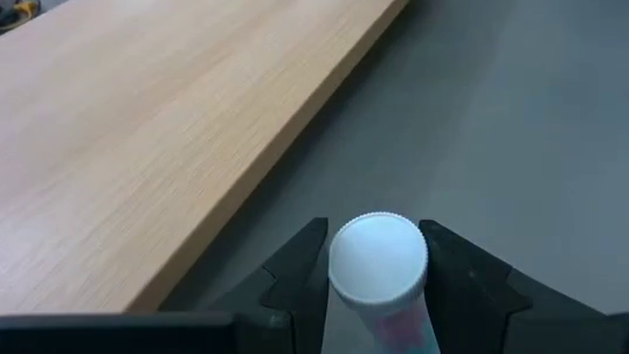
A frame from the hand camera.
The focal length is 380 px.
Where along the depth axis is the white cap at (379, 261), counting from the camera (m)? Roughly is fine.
Approx. 0.09 m

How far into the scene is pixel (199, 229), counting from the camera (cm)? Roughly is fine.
Approx. 13 cm

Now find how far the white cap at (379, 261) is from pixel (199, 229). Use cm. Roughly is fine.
Approx. 7 cm

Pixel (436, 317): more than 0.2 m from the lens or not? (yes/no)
No

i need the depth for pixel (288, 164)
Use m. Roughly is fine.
Approx. 0.20 m

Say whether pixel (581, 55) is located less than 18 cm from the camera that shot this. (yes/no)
No

